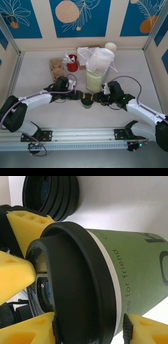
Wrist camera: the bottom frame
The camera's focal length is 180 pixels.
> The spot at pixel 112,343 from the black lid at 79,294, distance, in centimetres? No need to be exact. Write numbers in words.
twenty-one centimetres
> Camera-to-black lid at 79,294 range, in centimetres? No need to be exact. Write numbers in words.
nine centimetres
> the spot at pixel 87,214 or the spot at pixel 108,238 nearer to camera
the spot at pixel 108,238
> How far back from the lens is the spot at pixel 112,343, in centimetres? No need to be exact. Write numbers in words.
twenty-six centimetres
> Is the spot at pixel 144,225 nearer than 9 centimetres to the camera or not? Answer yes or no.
no
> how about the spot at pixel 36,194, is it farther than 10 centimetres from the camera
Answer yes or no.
yes
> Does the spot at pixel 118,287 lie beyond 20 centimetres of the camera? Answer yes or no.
no
